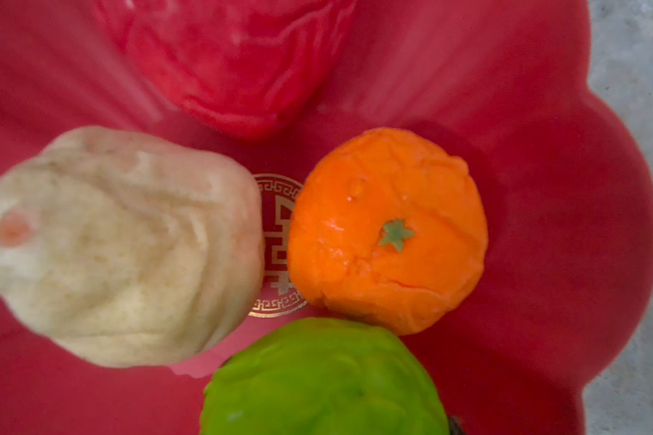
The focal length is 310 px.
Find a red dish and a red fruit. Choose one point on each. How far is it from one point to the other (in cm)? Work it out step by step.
Red dish: at (34, 431), depth ≈ 11.1 cm
Red fruit: at (230, 27), depth ≈ 7.6 cm
Gap across the image ≈ 13.7 cm
Depth gap = 11.1 - 7.6 = 3.5 cm
Distance = √(gap across the image² + depth gap²) = √(13.7² + 3.5²) = 14.1 cm
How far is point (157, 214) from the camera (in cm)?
7.4
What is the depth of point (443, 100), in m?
0.128
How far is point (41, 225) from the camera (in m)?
0.061
